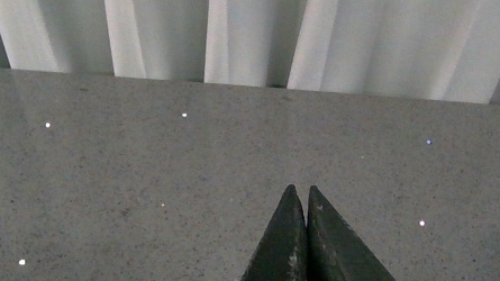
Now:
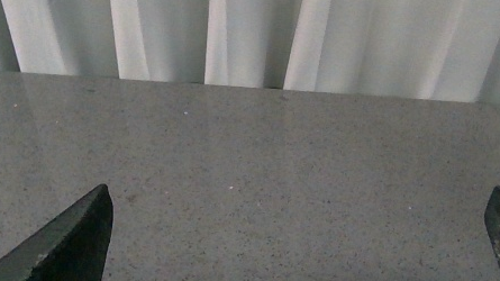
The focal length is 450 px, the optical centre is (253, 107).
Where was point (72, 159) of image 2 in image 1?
[63, 166]
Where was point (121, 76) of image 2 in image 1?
[117, 73]
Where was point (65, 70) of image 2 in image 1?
[57, 65]
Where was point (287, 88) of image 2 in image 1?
[291, 87]
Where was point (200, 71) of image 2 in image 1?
[199, 67]
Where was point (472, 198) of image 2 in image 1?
[488, 212]
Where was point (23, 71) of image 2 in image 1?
[12, 67]
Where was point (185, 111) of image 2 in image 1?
[184, 113]
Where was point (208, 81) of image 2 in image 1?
[208, 79]
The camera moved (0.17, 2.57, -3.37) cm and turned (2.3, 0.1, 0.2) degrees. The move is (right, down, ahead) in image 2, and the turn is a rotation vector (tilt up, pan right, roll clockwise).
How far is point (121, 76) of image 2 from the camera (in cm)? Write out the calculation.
Same point in image 1: (117, 73)
Lens distortion: small
With the camera's turn undone = (117, 73) rotated by (-2.3, -0.1, -0.2) degrees = (116, 92)
Parallax in y = 92 - 76 = 16 px
Pixels from centre = 92 - 107 = -15 px
Depth = (focal length * move down - pixels from centre * move ahead) / parallax = (450 * 2.57 - (-15) * (-3.37)) / 16 = (1156.5 - 50.55) / 16 = 1105.95 / 16 = 69.1 cm
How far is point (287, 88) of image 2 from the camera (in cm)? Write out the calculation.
Same point in image 1: (291, 87)
Lens distortion: small
With the camera's turn undone = (291, 87) rotated by (-2.3, -0.1, -0.2) degrees = (290, 105)
Parallax in y = 105 - 88 = 17 px
Pixels from centre = 105 - 107 = -2 px
Depth = (focal length * move down - pixels from centre * move ahead) / parallax = (450 * 2.57 - (-2) * (-3.37)) / 17 = (1156.5 - 6.74) / 17 = 1149.76 / 17 = 67.6 cm
